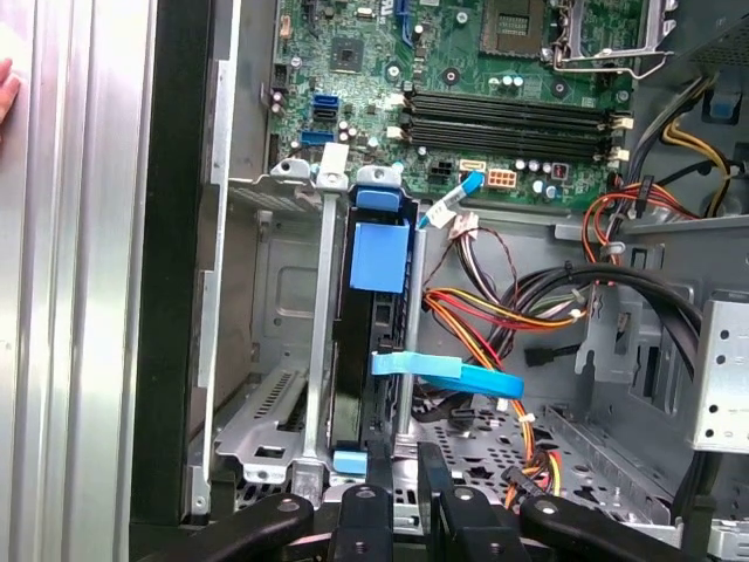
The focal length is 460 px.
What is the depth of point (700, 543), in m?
0.18
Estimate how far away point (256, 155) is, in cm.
29.7
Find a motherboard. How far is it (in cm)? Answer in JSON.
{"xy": [440, 90], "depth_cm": 31.2}
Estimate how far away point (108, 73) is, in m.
0.33
